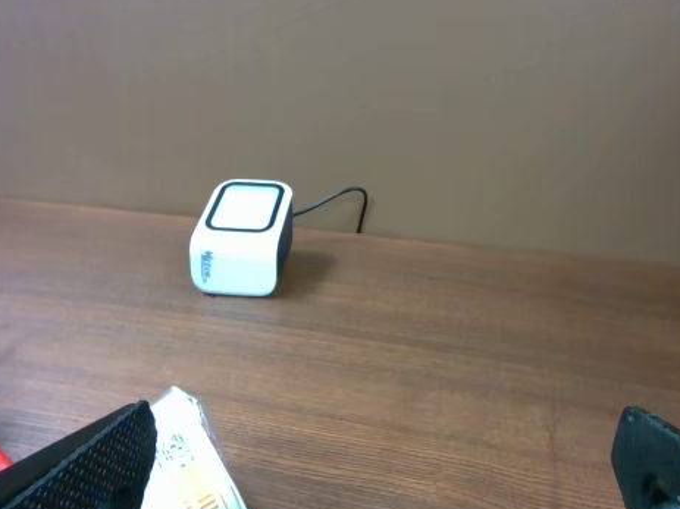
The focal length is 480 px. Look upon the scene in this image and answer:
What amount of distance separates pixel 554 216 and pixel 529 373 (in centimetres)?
26.5

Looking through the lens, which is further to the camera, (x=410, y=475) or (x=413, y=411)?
(x=413, y=411)

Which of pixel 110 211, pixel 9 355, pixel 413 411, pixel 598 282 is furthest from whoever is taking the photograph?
pixel 110 211

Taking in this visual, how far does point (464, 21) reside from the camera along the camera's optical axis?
19.95 inches

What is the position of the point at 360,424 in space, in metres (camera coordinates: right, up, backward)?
(0.015, -0.122, -0.340)

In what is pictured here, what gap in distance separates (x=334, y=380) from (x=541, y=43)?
0.41m

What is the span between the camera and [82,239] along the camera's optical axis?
63.0 centimetres

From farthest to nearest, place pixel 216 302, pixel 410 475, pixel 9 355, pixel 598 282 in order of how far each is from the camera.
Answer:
pixel 598 282 → pixel 216 302 → pixel 9 355 → pixel 410 475

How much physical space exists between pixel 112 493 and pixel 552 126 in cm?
56.2

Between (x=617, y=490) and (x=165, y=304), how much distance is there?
416mm

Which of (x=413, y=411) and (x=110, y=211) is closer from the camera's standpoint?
(x=413, y=411)

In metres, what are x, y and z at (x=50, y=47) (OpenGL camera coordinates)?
(-0.369, 0.266, -0.643)

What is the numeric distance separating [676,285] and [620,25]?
0.980ft

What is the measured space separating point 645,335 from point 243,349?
377mm

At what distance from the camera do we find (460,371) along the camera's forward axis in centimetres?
38.9

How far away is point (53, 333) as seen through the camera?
446 millimetres

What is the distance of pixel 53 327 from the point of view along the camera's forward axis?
453 mm

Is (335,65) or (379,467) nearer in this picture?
(379,467)

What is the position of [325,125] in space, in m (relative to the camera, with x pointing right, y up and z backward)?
(-0.017, 0.161, -0.597)

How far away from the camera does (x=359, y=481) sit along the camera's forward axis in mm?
297

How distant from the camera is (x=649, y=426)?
78 mm

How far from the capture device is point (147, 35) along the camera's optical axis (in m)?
0.60

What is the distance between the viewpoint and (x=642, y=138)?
1.677 feet
